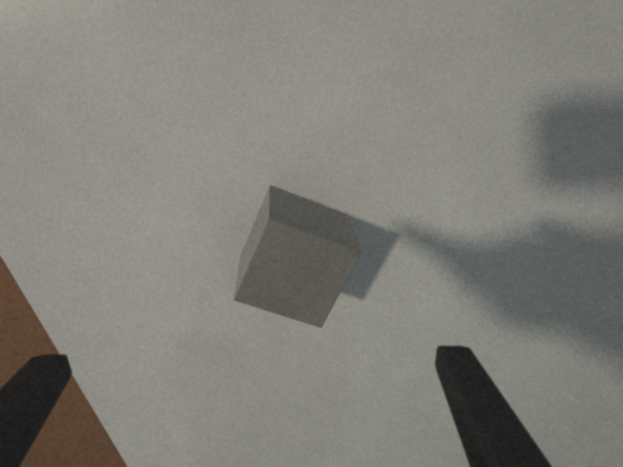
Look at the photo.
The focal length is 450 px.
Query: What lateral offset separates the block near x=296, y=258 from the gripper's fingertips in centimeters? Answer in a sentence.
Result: I need to move sideways to line up with the block near x=296, y=258, and the move is 0.6 centimeters to the right.
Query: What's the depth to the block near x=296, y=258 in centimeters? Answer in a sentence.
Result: The camera is separated from the block near x=296, y=258 by 21.3 centimeters.
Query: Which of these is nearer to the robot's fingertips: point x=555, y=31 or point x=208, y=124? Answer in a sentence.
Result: Weighing point x=555, y=31 against point x=208, y=124, the one closer to the hand is point x=208, y=124.
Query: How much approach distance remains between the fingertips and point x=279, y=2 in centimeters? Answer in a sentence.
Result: The approach-axis offset between the TCP and point x=279, y=2 is 17.0 centimeters.
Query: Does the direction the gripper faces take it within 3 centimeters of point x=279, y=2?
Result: No
